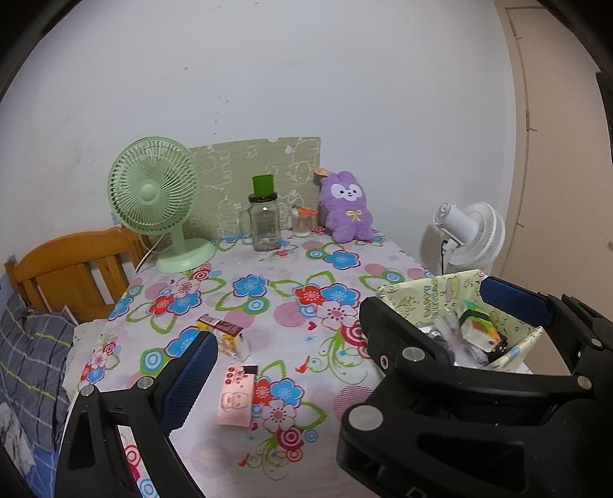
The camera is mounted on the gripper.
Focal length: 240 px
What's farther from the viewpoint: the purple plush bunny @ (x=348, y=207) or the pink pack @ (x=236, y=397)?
the purple plush bunny
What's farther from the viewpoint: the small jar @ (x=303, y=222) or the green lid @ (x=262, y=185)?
the small jar
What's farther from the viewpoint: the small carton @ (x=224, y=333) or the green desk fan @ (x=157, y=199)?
the green desk fan
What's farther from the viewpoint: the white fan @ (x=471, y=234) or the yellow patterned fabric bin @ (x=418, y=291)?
the white fan
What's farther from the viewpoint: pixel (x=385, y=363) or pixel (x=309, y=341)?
pixel (x=309, y=341)
